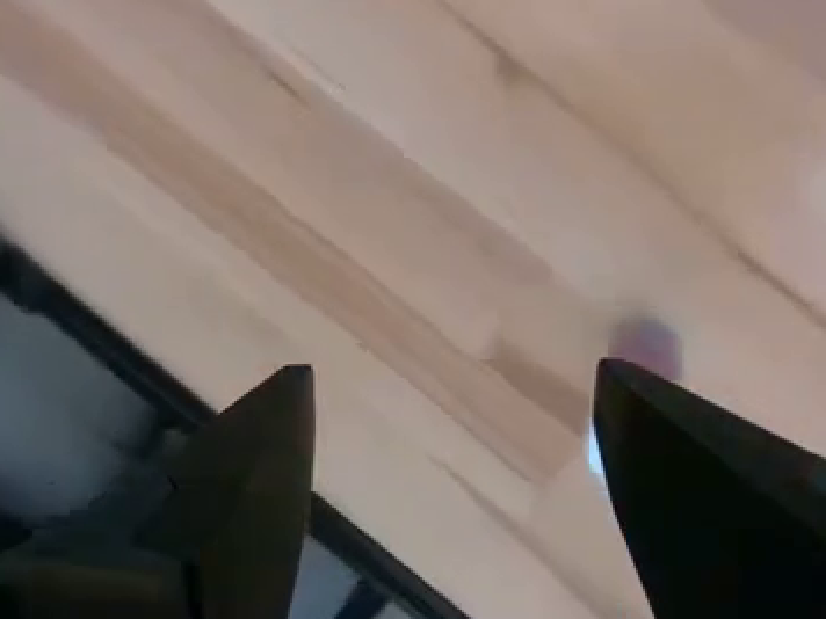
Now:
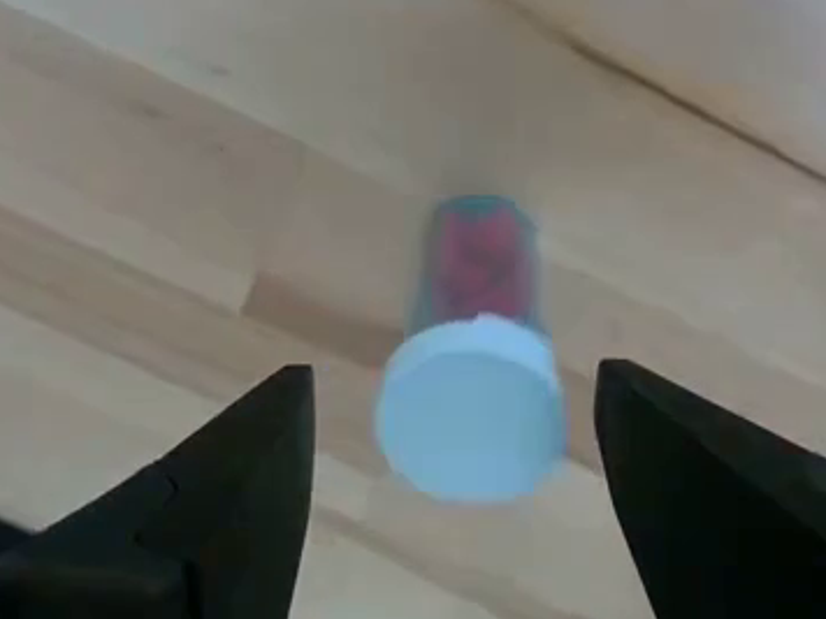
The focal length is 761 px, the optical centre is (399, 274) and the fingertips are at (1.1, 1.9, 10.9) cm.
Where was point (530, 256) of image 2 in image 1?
[677, 363]
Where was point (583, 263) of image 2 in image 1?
[711, 373]
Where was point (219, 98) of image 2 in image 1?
[503, 225]
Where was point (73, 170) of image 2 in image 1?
[398, 244]
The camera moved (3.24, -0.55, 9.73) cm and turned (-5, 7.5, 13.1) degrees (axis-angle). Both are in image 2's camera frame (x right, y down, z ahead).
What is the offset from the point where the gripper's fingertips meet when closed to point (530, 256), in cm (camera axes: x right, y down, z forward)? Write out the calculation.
Match in image 1: (677, 363)
Lens distortion: too large to triangulate
Depth ~ 14.3 cm
Right of the camera = (x - centre x) * depth / focal length = (530 - 399) * 14.3 / 761 = 2.5 cm
Down from the camera = (y - centre y) * depth / focal length = (256 - 274) * 14.3 / 761 = -0.3 cm
Offset = (right, down, depth) - fingertips = (2.5, -0.3, 14.3) - (1.1, 1.9, 10.9) = (1.4, -2.2, 3.4) cm
If I closed now, would that point be between the fingertips? no
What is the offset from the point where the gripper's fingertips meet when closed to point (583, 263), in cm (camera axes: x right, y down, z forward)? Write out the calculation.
Match in image 1: (711, 373)
Lens distortion: small, but the point shifts too little to triangulate reliably
Depth ~ 15.4 cm
Right of the camera = (x - centre x) * depth / focal length = (583 - 399) * 15.4 / 761 = 3.7 cm
Down from the camera = (y - centre y) * depth / focal length = (263 - 274) * 15.4 / 761 = -0.2 cm
Offset = (right, down, depth) - fingertips = (3.7, -0.2, 15.4) - (1.1, 1.9, 10.9) = (2.6, -2.1, 4.5) cm
If I closed now, would that point be between the fingertips? no
